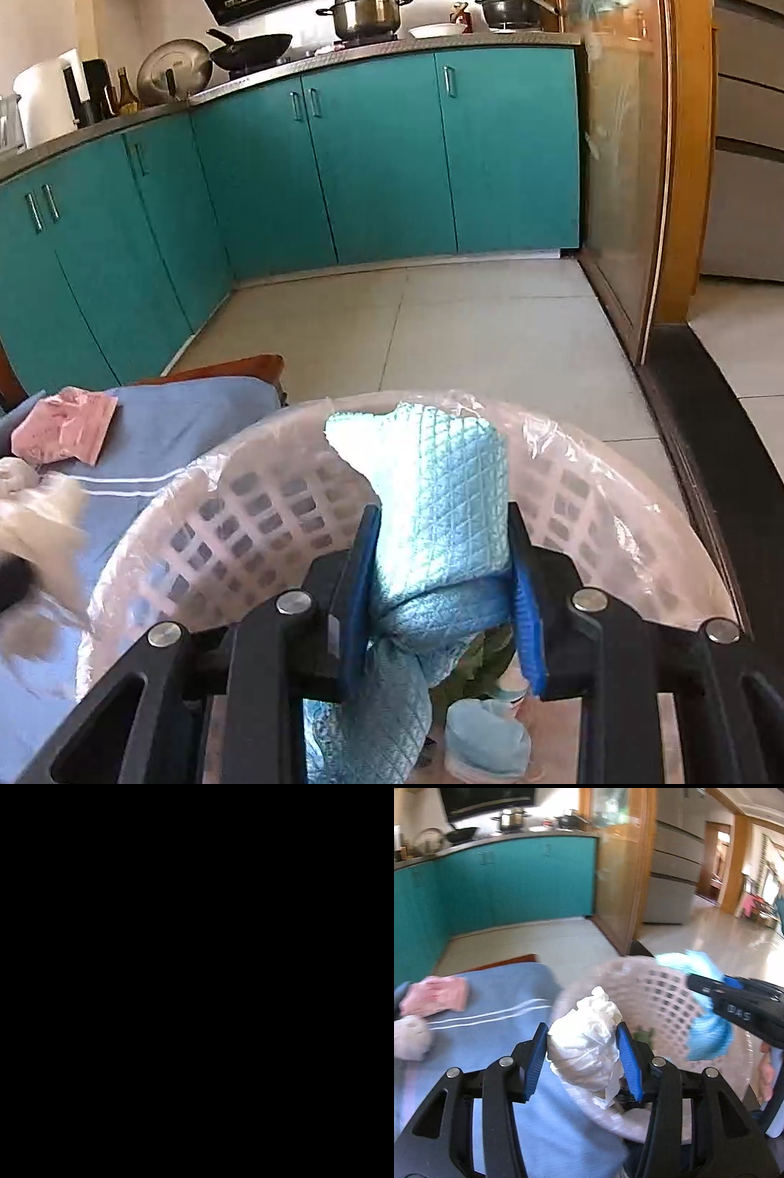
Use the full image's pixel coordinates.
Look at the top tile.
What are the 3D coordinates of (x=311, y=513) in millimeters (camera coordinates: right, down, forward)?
(-47, 70, 250)

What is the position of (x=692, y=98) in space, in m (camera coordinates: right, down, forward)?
(0.651, -0.684, 0.675)

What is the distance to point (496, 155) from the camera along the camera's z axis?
1256 mm

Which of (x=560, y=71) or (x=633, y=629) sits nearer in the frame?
(x=633, y=629)

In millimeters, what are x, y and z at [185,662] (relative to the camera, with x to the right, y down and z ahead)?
(-40, 49, 65)

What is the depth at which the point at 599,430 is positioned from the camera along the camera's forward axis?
0.86 m

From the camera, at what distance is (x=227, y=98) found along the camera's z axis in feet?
3.94

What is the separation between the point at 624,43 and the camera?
2.252 feet

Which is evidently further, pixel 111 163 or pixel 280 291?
pixel 280 291

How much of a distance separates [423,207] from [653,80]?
2.941ft

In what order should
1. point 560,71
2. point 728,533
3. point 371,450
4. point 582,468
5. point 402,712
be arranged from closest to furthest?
point 402,712, point 371,450, point 582,468, point 728,533, point 560,71

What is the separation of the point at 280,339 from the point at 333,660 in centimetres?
131.9

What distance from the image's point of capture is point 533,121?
1163mm

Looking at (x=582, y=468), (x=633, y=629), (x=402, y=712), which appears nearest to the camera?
(x=633, y=629)

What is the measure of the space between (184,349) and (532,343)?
1.08 metres

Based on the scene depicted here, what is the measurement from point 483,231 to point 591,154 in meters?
0.46

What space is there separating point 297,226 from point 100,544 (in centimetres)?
142.3

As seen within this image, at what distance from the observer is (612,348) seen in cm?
104.9

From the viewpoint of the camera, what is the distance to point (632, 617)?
66mm

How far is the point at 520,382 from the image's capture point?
101.1cm

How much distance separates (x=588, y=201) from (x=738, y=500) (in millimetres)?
1060

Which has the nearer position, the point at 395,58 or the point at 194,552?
the point at 194,552

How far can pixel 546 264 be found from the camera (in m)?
1.44
